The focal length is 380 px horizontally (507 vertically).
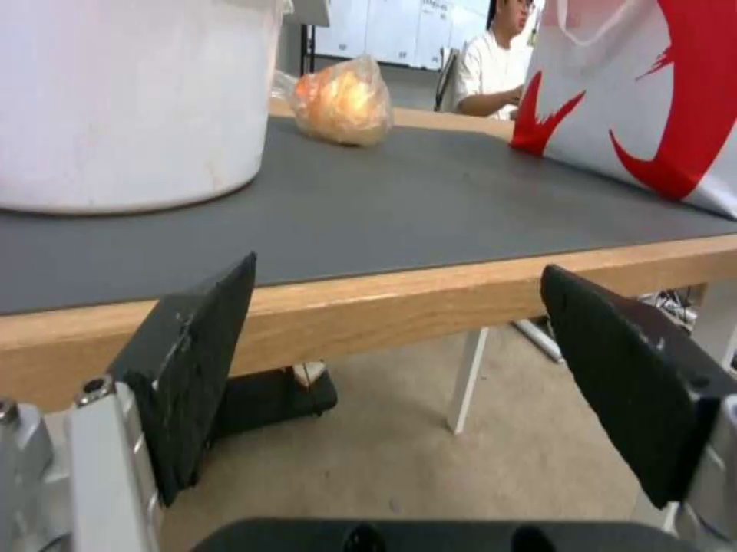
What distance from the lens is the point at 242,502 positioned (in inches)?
38.78

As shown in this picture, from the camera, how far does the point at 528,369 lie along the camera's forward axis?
5.235 feet

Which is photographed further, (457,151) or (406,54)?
(406,54)

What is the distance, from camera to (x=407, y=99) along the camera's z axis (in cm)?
324.1

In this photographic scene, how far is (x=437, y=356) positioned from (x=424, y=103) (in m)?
2.254

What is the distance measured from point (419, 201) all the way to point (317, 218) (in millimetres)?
92

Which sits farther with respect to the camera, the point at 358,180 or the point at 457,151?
the point at 457,151

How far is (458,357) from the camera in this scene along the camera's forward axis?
159.6 centimetres

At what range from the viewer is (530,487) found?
1.126 metres

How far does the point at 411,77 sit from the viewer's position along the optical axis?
3.183m

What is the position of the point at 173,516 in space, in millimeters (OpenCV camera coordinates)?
(-490, 452, 931)

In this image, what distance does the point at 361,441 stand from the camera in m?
1.186

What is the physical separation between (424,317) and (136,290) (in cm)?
13.4

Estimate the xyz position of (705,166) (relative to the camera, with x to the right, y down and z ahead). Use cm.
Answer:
(34.9, -8.6, 38.0)

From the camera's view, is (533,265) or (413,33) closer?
(533,265)

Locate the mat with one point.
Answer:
(368, 195)

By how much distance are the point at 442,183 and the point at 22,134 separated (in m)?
0.284

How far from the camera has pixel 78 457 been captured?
2.47 inches
